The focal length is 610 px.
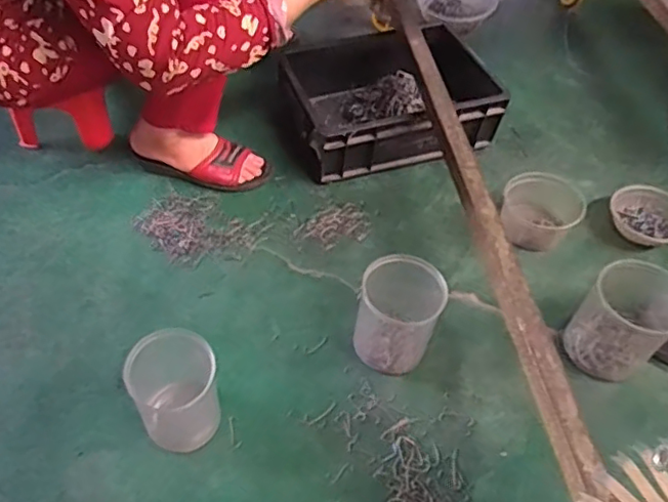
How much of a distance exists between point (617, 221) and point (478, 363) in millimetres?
350

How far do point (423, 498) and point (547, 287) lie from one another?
1.247 feet

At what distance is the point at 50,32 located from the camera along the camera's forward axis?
792 millimetres

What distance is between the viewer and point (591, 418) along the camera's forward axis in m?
0.886

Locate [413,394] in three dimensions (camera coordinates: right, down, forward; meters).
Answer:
(0.102, 0.190, 0.829)

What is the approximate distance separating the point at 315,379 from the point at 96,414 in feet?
0.960

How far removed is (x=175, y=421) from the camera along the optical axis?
2.439 feet

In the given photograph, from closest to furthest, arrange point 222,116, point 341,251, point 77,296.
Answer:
point 77,296, point 341,251, point 222,116

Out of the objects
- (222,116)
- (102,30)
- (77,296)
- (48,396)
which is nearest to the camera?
(102,30)

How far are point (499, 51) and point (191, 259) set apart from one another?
2.642 ft

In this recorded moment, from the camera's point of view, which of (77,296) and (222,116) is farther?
(222,116)

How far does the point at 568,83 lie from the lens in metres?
1.263

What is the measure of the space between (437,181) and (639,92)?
470 millimetres

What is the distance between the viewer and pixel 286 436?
77.6 centimetres

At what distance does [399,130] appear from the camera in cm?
101.1

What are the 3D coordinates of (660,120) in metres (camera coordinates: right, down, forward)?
(0.586, -0.238, 1.197)

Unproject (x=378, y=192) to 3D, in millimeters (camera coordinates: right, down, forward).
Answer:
(73, -100, 1055)

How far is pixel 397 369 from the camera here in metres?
0.840

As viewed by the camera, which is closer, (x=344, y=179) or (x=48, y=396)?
(x=48, y=396)

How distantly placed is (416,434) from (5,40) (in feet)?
2.458

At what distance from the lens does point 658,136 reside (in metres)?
1.170

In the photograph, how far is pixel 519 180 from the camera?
1003 millimetres

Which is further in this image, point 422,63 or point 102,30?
point 422,63
